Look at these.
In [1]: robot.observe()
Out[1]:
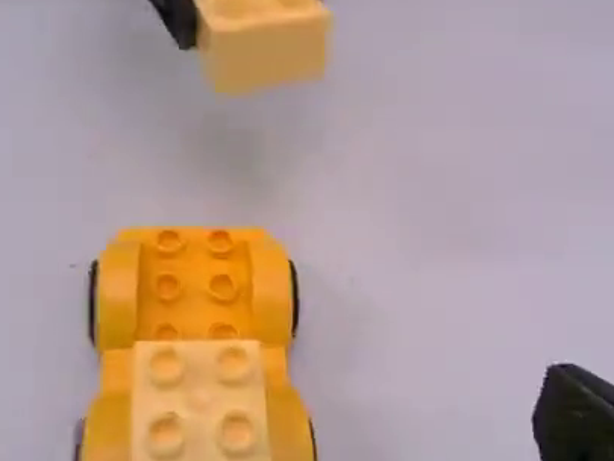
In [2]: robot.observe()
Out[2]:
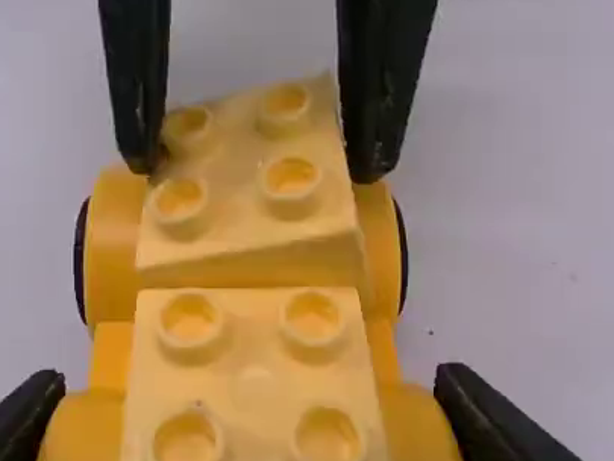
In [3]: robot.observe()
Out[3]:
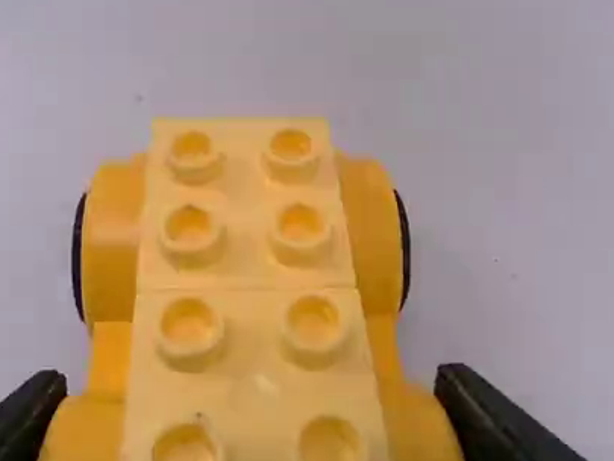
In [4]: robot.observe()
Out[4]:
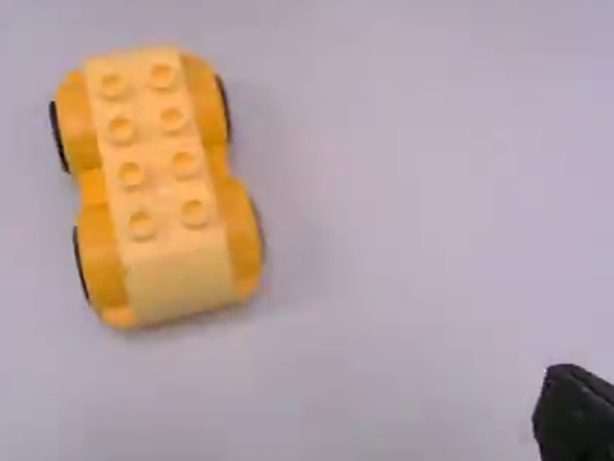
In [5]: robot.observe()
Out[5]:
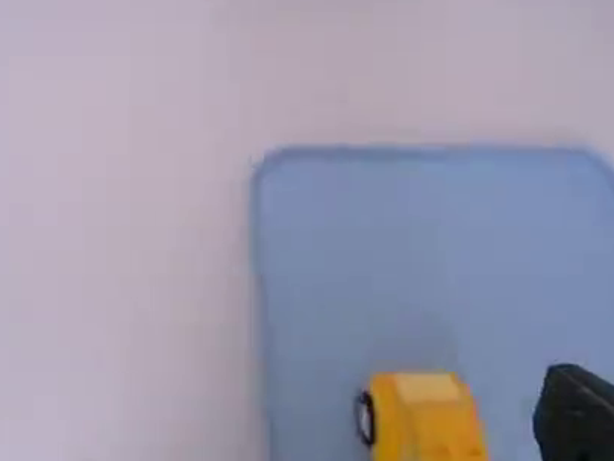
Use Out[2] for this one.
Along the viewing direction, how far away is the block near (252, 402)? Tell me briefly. The scene depth at the block near (252, 402) is 2.9 inches.
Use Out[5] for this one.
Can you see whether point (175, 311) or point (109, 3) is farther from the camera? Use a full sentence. Looking at point (175, 311) and point (109, 3), the one further back is point (109, 3).
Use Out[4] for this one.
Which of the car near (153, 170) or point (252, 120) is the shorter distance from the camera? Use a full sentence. Of the car near (153, 170) and point (252, 120), the camera is closer to the car near (153, 170).
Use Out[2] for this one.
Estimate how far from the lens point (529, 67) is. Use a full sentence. Seen from the camera, point (529, 67) lies at a depth of 7.9 inches.
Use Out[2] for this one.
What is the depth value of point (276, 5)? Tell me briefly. Point (276, 5) sits 8.6 inches from the camera.
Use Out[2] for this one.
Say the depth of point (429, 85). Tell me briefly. Point (429, 85) lies at roughly 7.5 inches from the camera.
